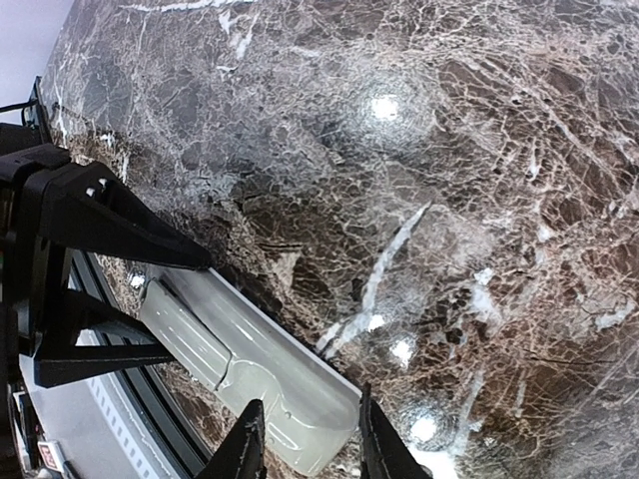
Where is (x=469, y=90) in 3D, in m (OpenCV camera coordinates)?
(0.055, -0.052, 0.102)

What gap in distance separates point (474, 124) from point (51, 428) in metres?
0.66

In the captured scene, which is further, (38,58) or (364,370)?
(38,58)

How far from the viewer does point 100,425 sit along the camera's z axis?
25.8cm

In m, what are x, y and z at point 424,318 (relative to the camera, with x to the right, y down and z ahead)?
(0.040, 0.027, 0.112)

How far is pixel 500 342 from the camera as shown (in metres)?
0.10

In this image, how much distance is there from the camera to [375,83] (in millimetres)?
121

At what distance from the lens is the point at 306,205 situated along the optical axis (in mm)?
137

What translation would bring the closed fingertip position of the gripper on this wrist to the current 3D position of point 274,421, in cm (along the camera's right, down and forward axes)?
(-1.4, 1.7, 2.5)

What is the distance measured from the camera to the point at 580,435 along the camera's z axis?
80 mm

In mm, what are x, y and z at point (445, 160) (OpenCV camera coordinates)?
(46, -27, 108)

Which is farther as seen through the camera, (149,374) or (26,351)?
(149,374)

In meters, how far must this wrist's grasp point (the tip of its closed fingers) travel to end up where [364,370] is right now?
0.04

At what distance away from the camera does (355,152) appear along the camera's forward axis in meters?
0.13

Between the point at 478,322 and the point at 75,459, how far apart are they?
20.90 inches

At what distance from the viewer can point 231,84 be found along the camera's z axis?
0.526 feet

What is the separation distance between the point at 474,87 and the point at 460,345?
89 millimetres

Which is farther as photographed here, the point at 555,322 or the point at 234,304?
the point at 234,304

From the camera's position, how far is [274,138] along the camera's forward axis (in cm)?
14.6

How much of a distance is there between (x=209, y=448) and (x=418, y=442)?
130 millimetres

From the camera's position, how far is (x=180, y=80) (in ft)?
0.60

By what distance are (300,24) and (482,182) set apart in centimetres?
10.9

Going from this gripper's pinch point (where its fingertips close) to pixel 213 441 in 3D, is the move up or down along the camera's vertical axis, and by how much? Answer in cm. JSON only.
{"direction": "down", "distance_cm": 6.6}

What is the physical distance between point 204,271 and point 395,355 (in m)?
0.09

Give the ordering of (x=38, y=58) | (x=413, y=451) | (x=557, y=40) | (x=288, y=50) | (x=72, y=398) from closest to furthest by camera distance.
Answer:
(x=557, y=40), (x=413, y=451), (x=288, y=50), (x=72, y=398), (x=38, y=58)

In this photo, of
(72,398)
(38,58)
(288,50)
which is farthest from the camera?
(38,58)

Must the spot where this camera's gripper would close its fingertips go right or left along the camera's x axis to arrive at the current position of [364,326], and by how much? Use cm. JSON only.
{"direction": "right", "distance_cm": 2.0}
